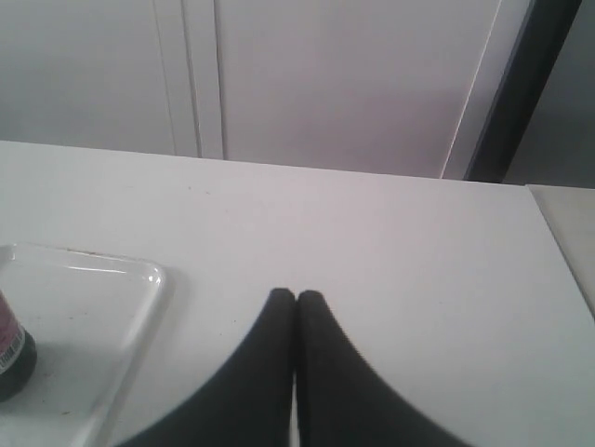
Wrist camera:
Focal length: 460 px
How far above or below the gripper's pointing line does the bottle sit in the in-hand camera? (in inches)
Viewed through the wrist-mounted camera, the bottle is displaced vertically from the gripper's boresight by 6.1 in down.
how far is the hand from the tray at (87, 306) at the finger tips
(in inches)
Straight-line range from the fingertips to the tray: 15.3 in.
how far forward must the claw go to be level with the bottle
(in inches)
The gripper's remaining advance to be level with the bottle is 7.9 in.
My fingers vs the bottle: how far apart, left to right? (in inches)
I need to move sideways to line up with the bottle, and the move is 8.4 in to the left.
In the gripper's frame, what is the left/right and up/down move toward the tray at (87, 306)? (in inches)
The alignment correction needed for the tray at (87, 306) in gripper coordinates is 7.8 in to the left and 6.9 in down.
